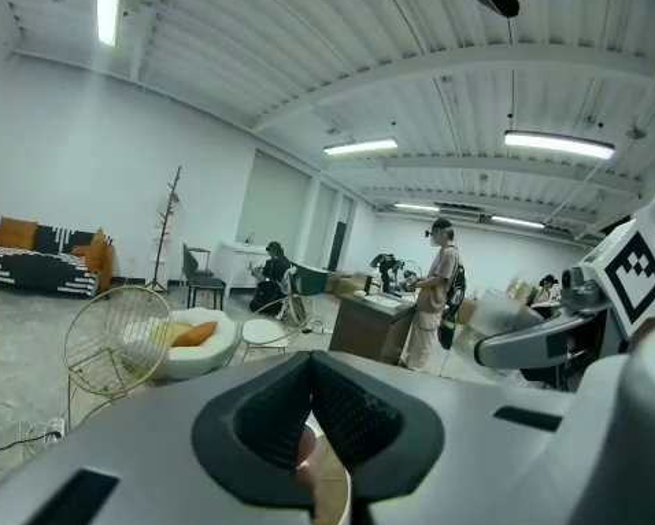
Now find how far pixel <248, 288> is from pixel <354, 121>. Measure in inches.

About 123.9 in.

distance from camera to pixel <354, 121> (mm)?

The camera is 2544 mm from pixel <354, 121>.

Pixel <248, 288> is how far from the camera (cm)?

It's roughly 346.4 cm from the lens.

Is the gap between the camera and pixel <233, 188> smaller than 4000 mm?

Yes.

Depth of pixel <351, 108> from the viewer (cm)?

Looks like 226.7 cm.

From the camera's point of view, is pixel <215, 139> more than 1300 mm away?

Yes.

